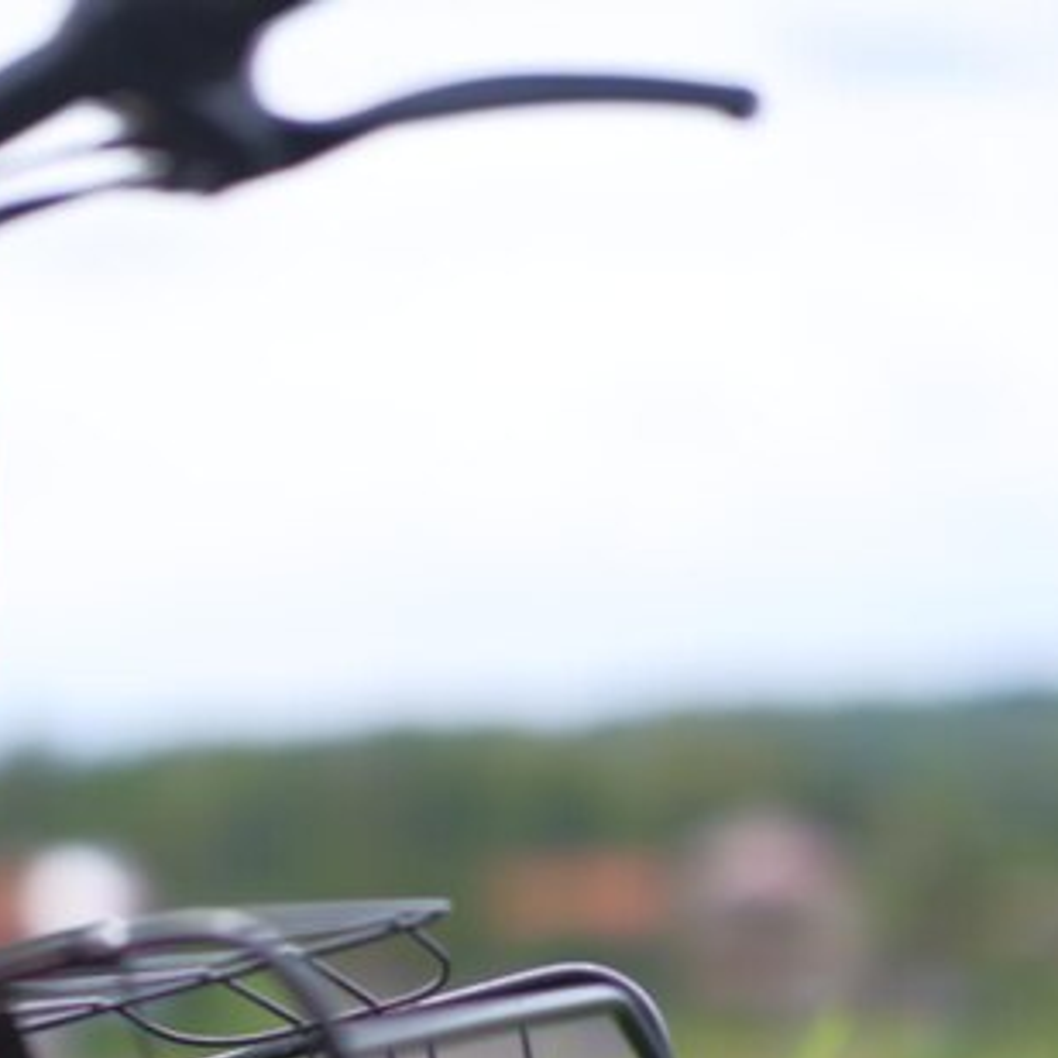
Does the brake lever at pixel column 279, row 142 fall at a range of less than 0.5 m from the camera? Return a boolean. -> False
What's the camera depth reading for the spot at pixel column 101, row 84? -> Approximately 1.3 m.
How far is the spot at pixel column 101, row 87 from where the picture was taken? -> Approximately 1.3 m.
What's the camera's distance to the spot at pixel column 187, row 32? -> Approximately 1.3 m.
